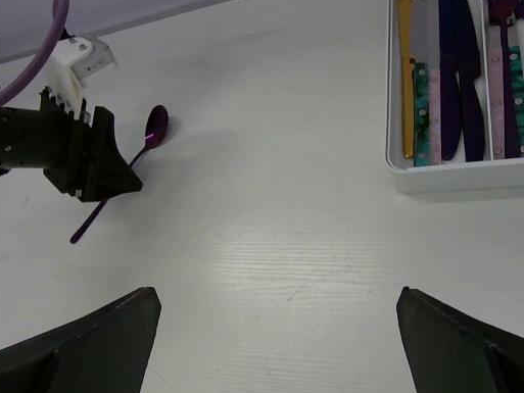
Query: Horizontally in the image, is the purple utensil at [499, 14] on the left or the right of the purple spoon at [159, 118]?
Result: right
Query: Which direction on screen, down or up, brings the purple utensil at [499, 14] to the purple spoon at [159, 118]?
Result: down
